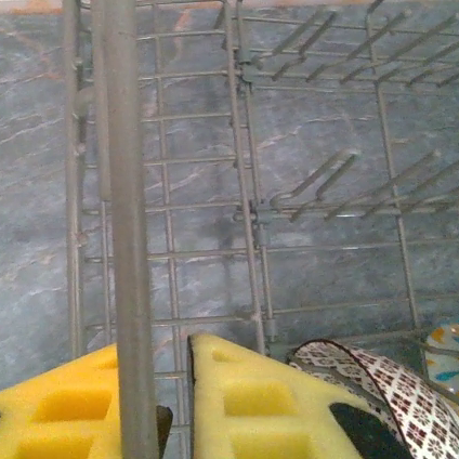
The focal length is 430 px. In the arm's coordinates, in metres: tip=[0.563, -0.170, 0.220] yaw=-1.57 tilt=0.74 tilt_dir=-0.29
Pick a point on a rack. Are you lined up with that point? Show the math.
Rack: at (184, 221)
Going straight down, the gripper lands at: (105, 325)
Gap right in the image ~ 0.056 m
Gap up in the image ~ 0.072 m
Image right, in the arm's axes = (cos(yaw), sin(yaw)) = (cos(-1.57), sin(-1.57)) = (0.001, -1.000)
Image up, in the arm's axes = (-sin(yaw), cos(yaw)) = (1.000, 0.001)
Move = gap right * image right + gap up * image up = 0.056 * (0.001, -1.000) + 0.072 * (1.000, 0.001) = (0.072, -0.056) m
New position = tip + move = (0.563, -0.170) + (0.072, -0.056) = (0.635, -0.226) m
Length of the move = sqrt(0.072**2 + (-0.056)**2) = 0.091 m
Lined up (within 0.02 m)? 0.091 >= 0.02, so no
